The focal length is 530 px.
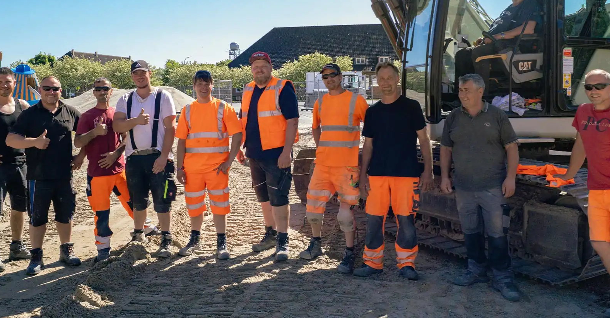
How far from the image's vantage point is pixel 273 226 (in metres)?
5.54

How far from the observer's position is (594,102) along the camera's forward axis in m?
3.59

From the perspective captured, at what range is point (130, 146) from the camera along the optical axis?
16.7 ft

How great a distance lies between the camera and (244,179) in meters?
9.61

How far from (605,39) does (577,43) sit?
0.97ft

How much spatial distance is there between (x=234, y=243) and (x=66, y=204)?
1.69 meters

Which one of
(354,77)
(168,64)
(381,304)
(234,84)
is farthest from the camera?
(168,64)

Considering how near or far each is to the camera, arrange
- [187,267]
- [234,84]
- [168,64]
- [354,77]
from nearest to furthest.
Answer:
[187,267]
[354,77]
[234,84]
[168,64]

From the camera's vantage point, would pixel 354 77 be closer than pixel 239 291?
No

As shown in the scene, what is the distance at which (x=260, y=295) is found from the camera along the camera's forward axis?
13.7ft

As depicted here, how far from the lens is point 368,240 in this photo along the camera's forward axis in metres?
4.64

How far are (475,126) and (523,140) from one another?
792 millimetres

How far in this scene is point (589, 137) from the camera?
3.64m

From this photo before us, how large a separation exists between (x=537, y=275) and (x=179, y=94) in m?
19.9

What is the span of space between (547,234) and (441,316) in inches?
48.6

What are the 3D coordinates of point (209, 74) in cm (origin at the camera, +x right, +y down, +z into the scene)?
(-89, -79, 494)

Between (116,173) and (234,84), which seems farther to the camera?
(234,84)

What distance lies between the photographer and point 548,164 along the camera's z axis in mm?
4288

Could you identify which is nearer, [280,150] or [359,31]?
[280,150]

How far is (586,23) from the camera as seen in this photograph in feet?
15.4

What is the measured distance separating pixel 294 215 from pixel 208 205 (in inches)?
69.0

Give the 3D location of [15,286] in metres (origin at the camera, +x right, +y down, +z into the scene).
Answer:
(-2.51, 1.10, 4.69)

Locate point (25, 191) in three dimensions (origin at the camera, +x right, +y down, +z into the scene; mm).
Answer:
(-2730, 316, 5253)
